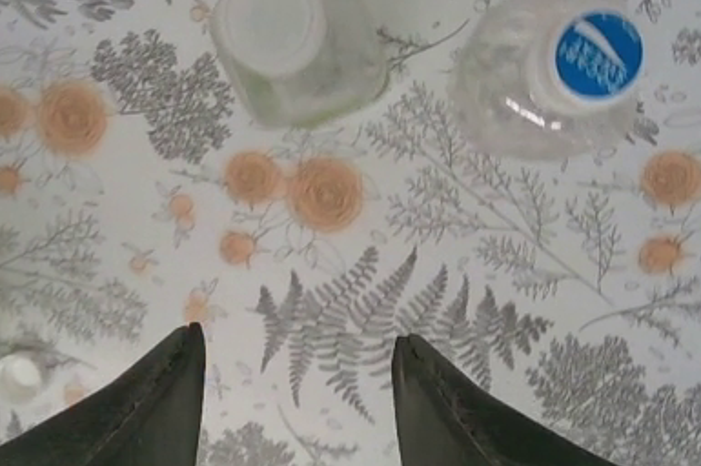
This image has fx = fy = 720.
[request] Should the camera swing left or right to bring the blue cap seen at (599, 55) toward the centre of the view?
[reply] right
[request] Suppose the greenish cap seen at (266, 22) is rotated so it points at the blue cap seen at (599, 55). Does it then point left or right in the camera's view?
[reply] right
